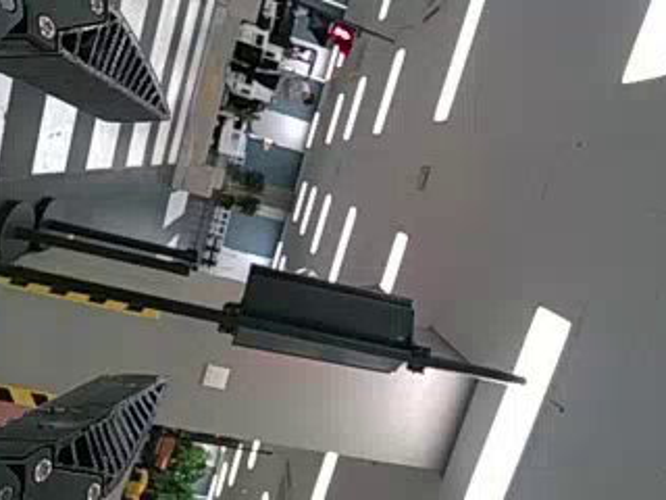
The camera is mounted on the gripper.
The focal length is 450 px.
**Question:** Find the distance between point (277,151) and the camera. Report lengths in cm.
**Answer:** Looks like 1092.7 centimeters.

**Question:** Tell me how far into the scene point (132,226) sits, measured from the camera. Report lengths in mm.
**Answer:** The camera is 4501 millimeters from point (132,226).

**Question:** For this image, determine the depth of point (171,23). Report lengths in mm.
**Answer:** I'd say 4083 millimeters.

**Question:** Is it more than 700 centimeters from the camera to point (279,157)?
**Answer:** Yes

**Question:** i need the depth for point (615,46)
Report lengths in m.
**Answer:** Somewhere near 2.293 meters.

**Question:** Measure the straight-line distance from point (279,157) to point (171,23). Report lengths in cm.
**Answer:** approx 689.2 centimeters

